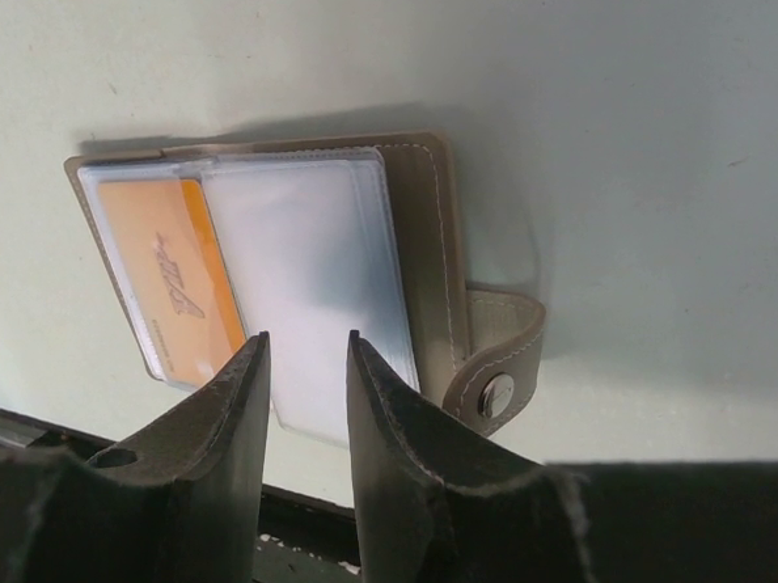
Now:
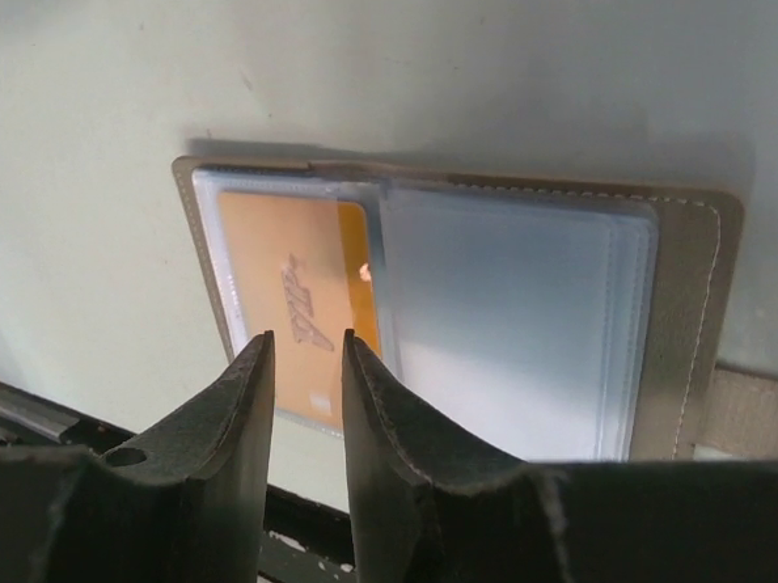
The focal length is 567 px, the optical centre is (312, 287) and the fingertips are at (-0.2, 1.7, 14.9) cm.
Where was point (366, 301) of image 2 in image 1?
[217, 267]
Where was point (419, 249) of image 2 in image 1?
[241, 213]
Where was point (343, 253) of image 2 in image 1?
[192, 225]
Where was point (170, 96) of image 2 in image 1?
[60, 106]
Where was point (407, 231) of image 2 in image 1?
[230, 198]
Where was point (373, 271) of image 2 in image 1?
[217, 238]
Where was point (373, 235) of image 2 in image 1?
[210, 205]
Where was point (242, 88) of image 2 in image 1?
[110, 93]
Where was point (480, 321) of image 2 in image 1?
[293, 270]
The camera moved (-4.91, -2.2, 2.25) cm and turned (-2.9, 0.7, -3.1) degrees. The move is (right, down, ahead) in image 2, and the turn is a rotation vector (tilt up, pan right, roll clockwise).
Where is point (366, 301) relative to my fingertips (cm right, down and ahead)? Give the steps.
Same point in image 1: (217, 267)
Lens distortion: small
With the camera's turn undone = (217, 267) rotated by (2.9, -0.7, 3.1) degrees = (212, 233)
Parallax in x = 212 − 366 = -154 px
Pixels from centre = 212 − 312 = -100 px
Depth = (focal length × move right − pixels from centre × move ahead) ÷ parallax = (567 × (-4.91) − (-100) × 2.25) ÷ (-154) = (-2783.97 − (-225)) ÷ (-154) = -2558.97 ÷ (-154) = 16.6 cm
Right of the camera = (x − centre x) × depth ÷ focal length = (366 − 312) × 16.6 ÷ 567 = 1.6 cm
Down from the camera = (y − centre y) × depth ÷ focal length = (301 − 287) × 16.6 ÷ 567 = 0.4 cm
From the fingertips = (right, down, depth) − fingertips = (1.6, 0.4, 16.6) − (-0.2, 1.7, 14.9) = (1.8, -1.3, 1.7) cm
Is that point where the fingertips would close? no
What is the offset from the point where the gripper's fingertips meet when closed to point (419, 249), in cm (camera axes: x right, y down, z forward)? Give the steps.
Same point in image 1: (241, 213)
Lens distortion: small
With the camera's turn undone = (241, 213) rotated by (2.9, -0.7, 3.1) degrees = (238, 179)
Parallax in x = 238 − 419 = -181 px
Pixels from centre = 238 − 312 = -74 px
Depth = (focal length × move right − pixels from centre × move ahead) ÷ parallax = (567 × (-4.91) − (-74) × 2.25) ÷ (-181) = (-2783.97 − (-166.5)) ÷ (-181) = -2617.47 ÷ (-181) = 14.5 cm
Right of the camera = (x − centre x) × depth ÷ focal length = (419 − 312) × 14.5 ÷ 567 = 2.7 cm
Down from the camera = (y − centre y) × depth ÷ focal length = (249 − 287) × 14.5 ÷ 567 = -1.0 cm
From the fingertips = (right, down, depth) − fingertips = (2.7, -1.0, 14.5) − (-0.2, 1.7, 14.9) = (2.9, -2.7, -0.4) cm
Is that point where the fingertips would close? no
